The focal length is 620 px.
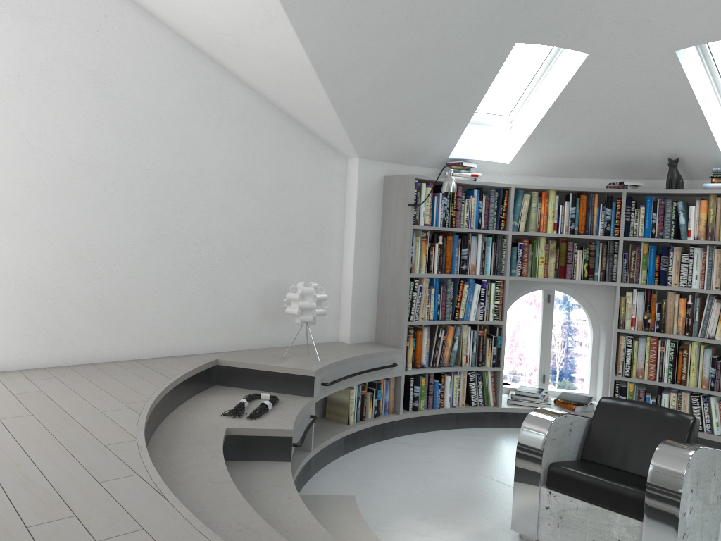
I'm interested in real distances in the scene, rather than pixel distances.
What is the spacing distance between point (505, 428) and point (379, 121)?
2759 mm

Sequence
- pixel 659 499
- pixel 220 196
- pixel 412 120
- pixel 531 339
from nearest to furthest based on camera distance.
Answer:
pixel 659 499 → pixel 220 196 → pixel 412 120 → pixel 531 339

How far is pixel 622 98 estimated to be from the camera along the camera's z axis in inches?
185

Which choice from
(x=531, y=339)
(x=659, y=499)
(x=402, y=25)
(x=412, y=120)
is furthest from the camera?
(x=531, y=339)

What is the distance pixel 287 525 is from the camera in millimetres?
2589

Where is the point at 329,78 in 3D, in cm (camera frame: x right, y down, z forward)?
(-20, -110, 397)

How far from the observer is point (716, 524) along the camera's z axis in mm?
3174

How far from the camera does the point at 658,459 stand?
9.41ft

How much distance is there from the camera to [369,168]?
4998 mm

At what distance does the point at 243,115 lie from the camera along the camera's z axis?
14.4ft

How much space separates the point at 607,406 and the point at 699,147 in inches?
97.5

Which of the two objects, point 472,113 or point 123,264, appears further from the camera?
point 472,113

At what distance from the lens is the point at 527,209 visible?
207 inches

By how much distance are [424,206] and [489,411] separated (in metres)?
1.82

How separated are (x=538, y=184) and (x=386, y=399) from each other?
7.71 feet

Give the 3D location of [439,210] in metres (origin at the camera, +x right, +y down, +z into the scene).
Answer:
(0.64, -0.33, 5.03)

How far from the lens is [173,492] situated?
244 centimetres

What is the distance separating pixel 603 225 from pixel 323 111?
257 centimetres

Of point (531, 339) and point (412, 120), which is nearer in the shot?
point (412, 120)

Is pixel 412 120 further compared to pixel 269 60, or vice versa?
pixel 412 120

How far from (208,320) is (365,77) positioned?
1950mm

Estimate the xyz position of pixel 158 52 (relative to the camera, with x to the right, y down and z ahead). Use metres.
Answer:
(-1.29, -1.27, 3.97)

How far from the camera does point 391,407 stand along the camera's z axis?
193 inches
